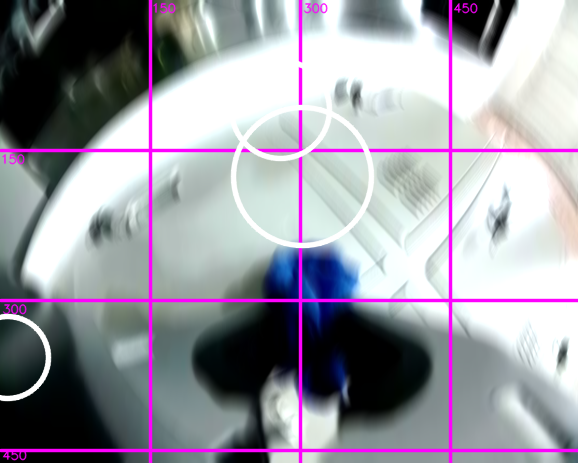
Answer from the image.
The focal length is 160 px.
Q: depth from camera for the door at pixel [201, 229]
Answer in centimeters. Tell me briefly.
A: I'd estimate 16.9 centimeters.
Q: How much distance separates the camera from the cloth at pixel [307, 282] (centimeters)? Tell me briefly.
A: 9.1 centimeters or so.
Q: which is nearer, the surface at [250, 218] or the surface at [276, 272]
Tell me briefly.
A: The surface at [276, 272], it seems.
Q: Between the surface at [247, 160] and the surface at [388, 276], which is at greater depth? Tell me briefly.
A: The surface at [247, 160].
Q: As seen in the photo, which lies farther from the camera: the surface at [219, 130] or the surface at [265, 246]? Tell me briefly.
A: The surface at [219, 130], I'd say.
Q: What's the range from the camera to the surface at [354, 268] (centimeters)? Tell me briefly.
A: It's about 13.4 centimeters away.
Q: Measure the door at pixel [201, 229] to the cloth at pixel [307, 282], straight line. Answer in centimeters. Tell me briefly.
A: Straight line: 13.4 centimeters.
